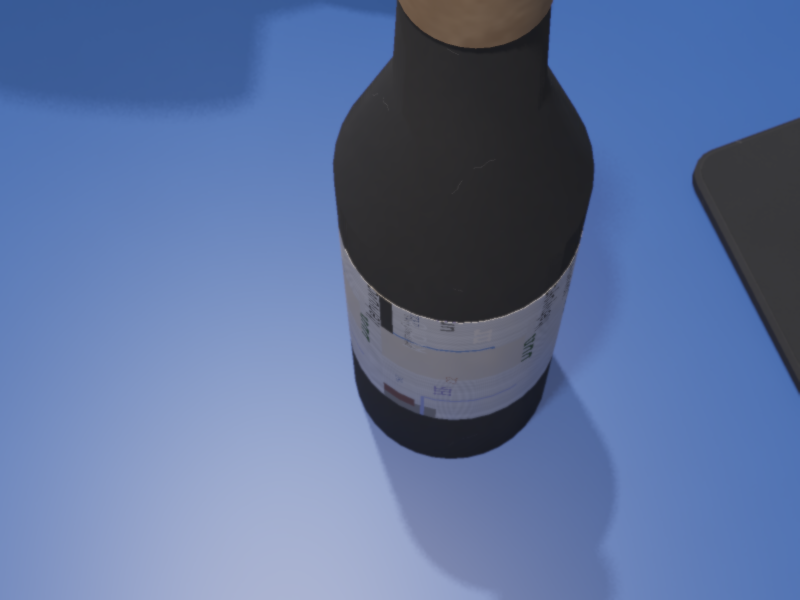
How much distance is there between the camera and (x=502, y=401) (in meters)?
0.434

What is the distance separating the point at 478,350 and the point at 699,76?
0.182 metres

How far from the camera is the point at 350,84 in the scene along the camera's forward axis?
52.5 cm

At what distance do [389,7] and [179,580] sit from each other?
20.6 centimetres

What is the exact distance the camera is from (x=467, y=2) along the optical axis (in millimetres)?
269

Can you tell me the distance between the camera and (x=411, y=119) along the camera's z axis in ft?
1.041

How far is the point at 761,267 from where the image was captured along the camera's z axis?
0.490m

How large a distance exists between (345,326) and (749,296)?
0.127 m

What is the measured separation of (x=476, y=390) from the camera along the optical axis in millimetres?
417

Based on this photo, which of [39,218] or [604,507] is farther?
[39,218]

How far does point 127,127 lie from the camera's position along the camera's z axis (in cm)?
51.9

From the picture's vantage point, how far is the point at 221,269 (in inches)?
19.68

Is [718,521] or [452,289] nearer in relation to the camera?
[452,289]

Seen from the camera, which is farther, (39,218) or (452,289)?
(39,218)

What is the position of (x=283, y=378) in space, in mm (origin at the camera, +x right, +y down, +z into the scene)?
(-36, 24, 486)

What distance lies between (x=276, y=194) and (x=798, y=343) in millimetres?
172

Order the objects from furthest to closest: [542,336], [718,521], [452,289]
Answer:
[718,521] > [542,336] > [452,289]

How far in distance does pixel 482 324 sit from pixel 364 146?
0.188 ft

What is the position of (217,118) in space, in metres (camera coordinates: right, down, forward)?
(-0.061, -0.060, 0.520)

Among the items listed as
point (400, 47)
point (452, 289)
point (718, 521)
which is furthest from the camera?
point (718, 521)

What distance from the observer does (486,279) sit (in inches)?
13.65

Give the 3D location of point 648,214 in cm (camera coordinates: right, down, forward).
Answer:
(8.0, -2.8, 50.6)

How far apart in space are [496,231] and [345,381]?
0.159m
